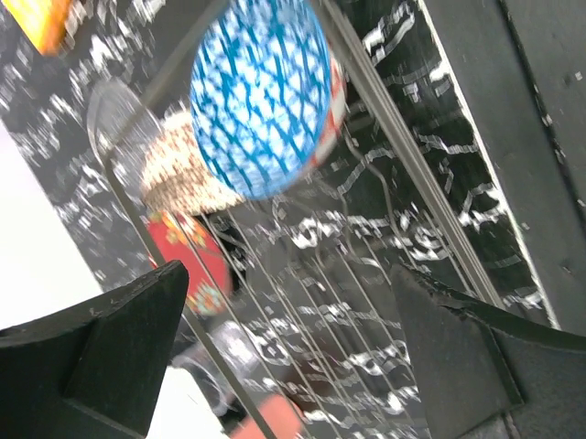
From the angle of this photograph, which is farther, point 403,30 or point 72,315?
point 403,30

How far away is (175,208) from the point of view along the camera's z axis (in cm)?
31.6

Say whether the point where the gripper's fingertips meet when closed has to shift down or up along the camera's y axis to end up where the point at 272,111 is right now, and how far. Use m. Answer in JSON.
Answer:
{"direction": "up", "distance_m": 0.098}

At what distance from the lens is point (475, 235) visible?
0.945 ft

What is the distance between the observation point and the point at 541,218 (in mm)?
260

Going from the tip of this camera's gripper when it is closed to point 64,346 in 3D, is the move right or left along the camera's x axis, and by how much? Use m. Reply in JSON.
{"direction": "left", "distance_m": 0.043}

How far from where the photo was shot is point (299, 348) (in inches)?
17.76

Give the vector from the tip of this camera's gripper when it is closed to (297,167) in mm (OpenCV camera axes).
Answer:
(3, -49, 43)

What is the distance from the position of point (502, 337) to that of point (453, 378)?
0.086ft

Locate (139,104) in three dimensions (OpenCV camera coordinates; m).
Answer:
(-0.190, -0.145, 0.436)

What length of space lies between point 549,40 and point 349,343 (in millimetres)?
325

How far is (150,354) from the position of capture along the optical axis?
4.38 inches

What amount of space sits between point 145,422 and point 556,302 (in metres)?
0.301

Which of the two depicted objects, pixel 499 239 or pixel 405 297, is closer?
pixel 405 297

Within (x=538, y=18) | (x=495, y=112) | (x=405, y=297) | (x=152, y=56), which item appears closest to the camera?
(x=405, y=297)

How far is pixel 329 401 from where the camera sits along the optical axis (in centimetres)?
46.1

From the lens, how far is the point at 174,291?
0.438 ft

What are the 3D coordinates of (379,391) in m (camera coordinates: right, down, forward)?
(0.098, 0.195, 0.408)

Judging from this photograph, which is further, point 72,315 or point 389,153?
point 389,153

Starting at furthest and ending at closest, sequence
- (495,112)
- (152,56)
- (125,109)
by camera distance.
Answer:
(125,109) → (152,56) → (495,112)

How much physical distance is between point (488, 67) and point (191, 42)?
0.278 metres

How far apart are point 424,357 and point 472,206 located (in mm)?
201

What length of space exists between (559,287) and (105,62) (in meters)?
0.533

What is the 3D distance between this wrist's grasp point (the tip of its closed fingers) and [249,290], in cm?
32.3

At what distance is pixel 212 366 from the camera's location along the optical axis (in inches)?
21.69

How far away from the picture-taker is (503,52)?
23.5 centimetres

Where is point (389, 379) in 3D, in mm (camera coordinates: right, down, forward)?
(105, 173, 392)
